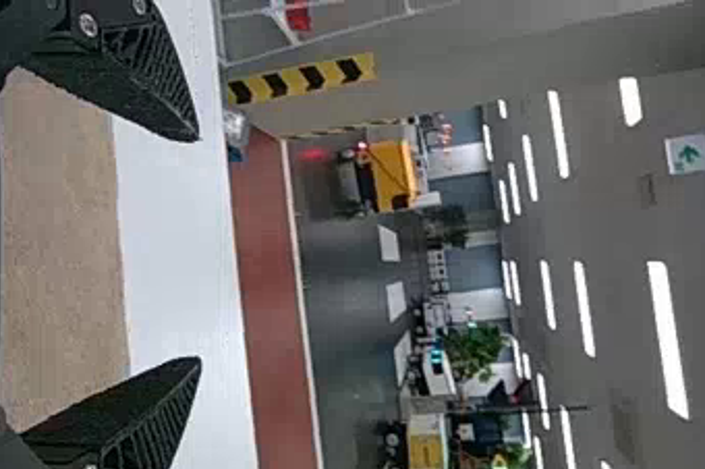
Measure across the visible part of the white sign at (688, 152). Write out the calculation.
True size ≈ 22.7 cm
Endpoints: (686, 136), (692, 173)
Apparent size = sqrt((692 - 686)^2 + (173 - 136)^2) = 37 px
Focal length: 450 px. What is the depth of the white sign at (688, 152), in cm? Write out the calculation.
Distance = focal length * true size / apparent size = 450 * 22.7 / 37 = 276.1 cm
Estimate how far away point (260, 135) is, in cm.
289.1
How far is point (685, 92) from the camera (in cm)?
295.7
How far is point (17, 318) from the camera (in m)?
0.266
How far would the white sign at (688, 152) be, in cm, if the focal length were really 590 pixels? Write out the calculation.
Distance = focal length * true size / apparent size = 590 * 22.7 / 37 = 362.0 cm
